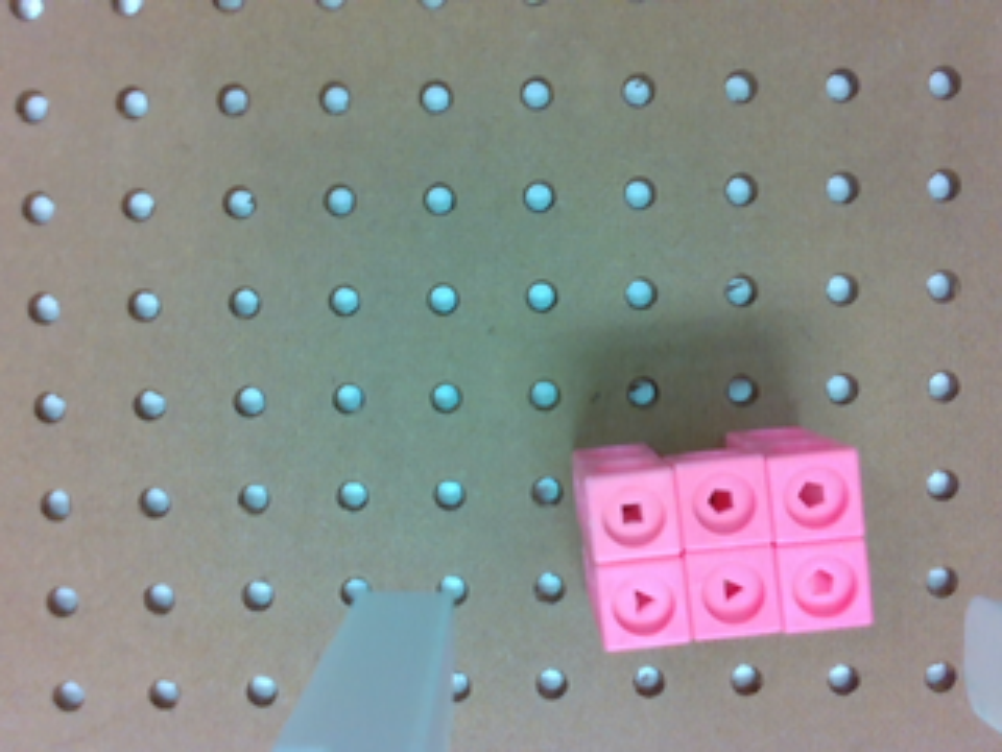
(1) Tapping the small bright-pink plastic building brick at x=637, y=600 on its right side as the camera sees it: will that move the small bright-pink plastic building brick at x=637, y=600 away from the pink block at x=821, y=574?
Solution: yes
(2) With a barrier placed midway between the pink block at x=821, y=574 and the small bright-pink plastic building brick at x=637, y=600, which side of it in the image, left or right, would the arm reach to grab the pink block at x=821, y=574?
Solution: right
